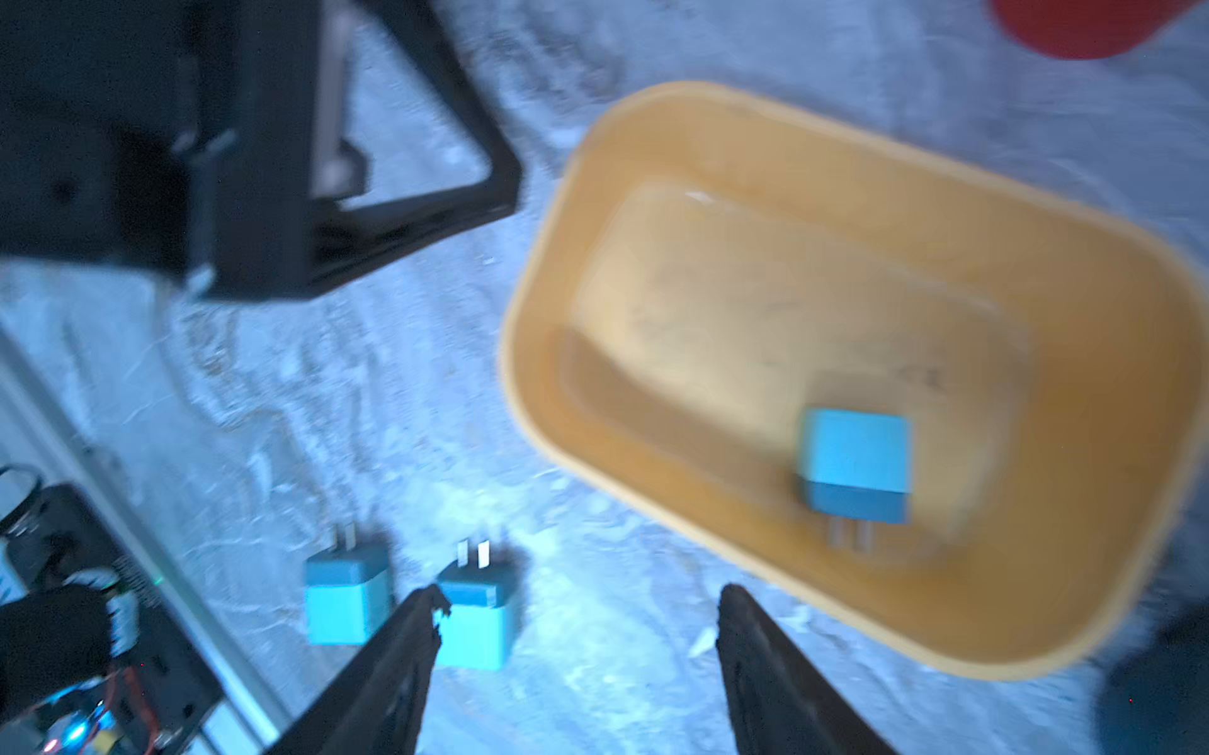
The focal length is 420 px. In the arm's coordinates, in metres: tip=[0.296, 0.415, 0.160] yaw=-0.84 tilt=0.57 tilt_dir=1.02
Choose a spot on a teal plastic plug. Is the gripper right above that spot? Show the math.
Teal plastic plug: pixel (350, 601)
Going straight down, the gripper lands at: (634, 493)
Gap right in the picture ≈ -0.157 m
Gap up in the picture ≈ -0.058 m
Picture right, in the arm's axes = (cos(yaw), sin(yaw)) = (cos(-0.84), sin(-0.84)) = (0.667, -0.745)
Picture up, in the arm's axes = (-sin(yaw), cos(yaw)) = (0.745, 0.667)
Move = gap right · picture right + gap up · picture up = -0.157 · (0.667, -0.745) + (-0.058) · (0.745, 0.667) = (-0.148, 0.078) m
Goal = tip + move = (0.296, 0.415) + (-0.148, 0.078) = (0.148, 0.493) m
Length of the move = √((-0.148)² + 0.078²) = 0.167 m
Lined up (within 0.02 m)? 0.167 ≥ 0.02, so no
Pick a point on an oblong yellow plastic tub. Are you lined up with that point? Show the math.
Oblong yellow plastic tub: pixel (770, 265)
Going straight down, the gripper lands at: (634, 493)
Gap right in the picture ≈ 0.074 m
Gap up in the picture ≈ 0.117 m
Picture right, in the arm's axes = (cos(yaw), sin(yaw)) = (cos(-0.84), sin(-0.84)) = (0.667, -0.745)
Picture up, in the arm's axes = (-sin(yaw), cos(yaw)) = (0.745, 0.667)
Move = gap right · picture right + gap up · picture up = 0.074 · (0.667, -0.745) + 0.117 · (0.745, 0.667) = (0.137, 0.023) m
Goal = tip + move = (0.296, 0.415) + (0.137, 0.023) = (0.433, 0.438) m
Length of the move = √(0.137² + 0.023²) = 0.139 m
Lined up (within 0.02 m)? 0.139 ≥ 0.02, so no
